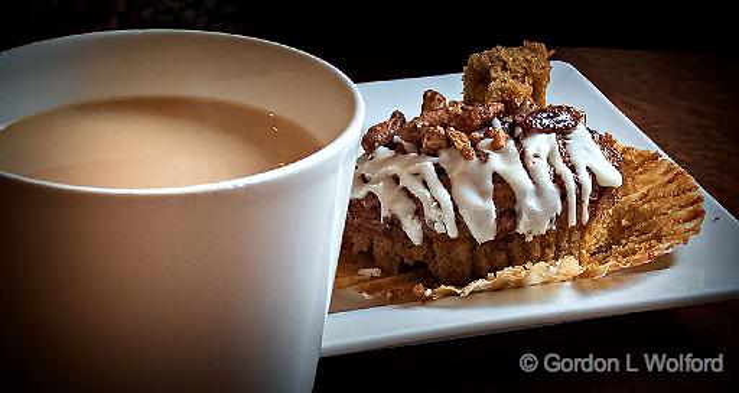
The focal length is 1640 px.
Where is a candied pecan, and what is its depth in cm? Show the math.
Position in the image: (552, 120)
Edge pixels: (521, 124), (583, 114)
Apparent size = sqrt((583 - 521)^2 + (124 - 114)^2) = 63 px
Actual size: about 1.9 cm
Distance from the camera = focal length * actual size / apparent size = 1640 * 1.9 / 63 = 49.5 cm
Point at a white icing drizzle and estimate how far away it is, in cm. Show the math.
Position in the image: (482, 187)
Edge pixels: (352, 195), (618, 175)
Apparent size = sqrt((618 - 352)^2 + (195 - 175)^2) = 267 px
Actual size: about 7.8 cm
Distance from the camera = focal length * actual size / apparent size = 1640 * 7.8 / 267 = 47.9 cm
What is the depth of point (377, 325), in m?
0.42
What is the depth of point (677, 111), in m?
0.58
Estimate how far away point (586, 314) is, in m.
0.42
